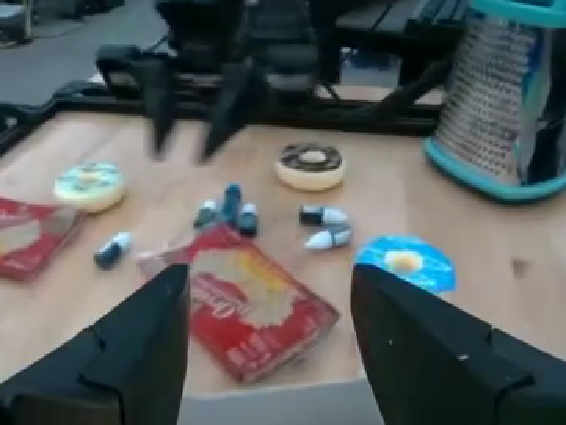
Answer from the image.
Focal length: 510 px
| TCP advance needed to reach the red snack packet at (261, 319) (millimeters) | 254 |
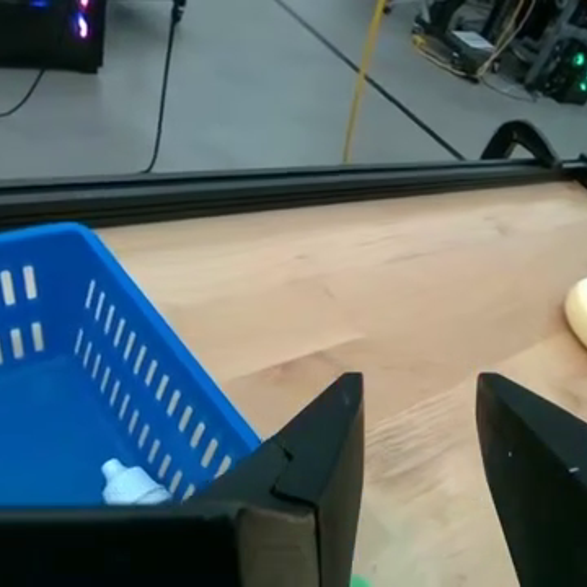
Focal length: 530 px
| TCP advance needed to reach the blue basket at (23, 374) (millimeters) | 81 |
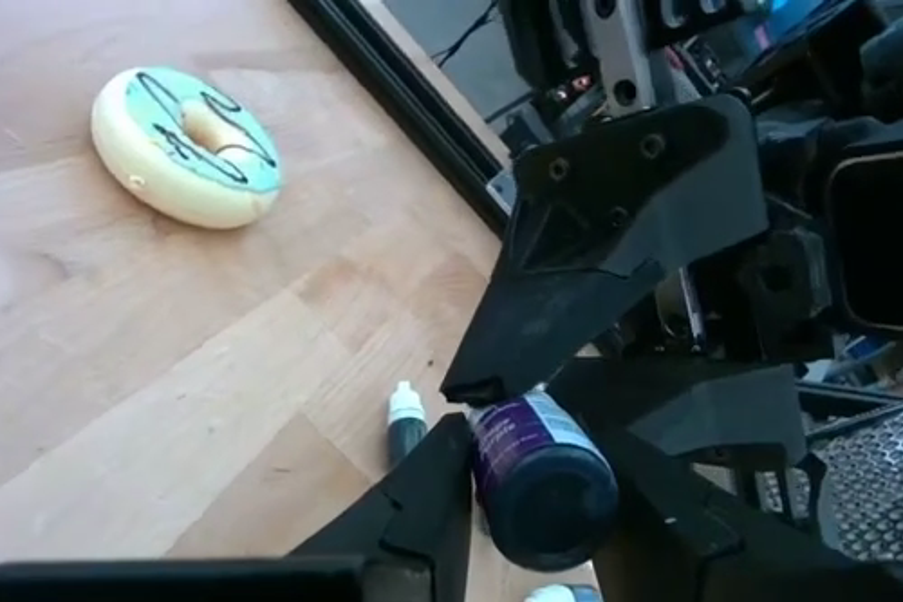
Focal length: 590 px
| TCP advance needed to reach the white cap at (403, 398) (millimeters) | 159 |
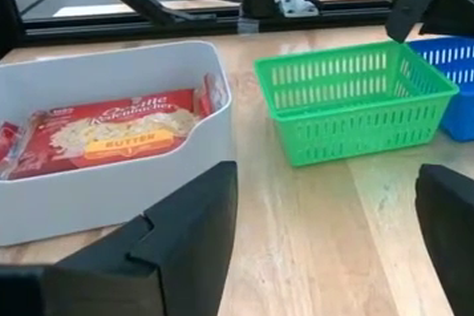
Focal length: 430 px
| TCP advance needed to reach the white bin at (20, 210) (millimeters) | 136 |
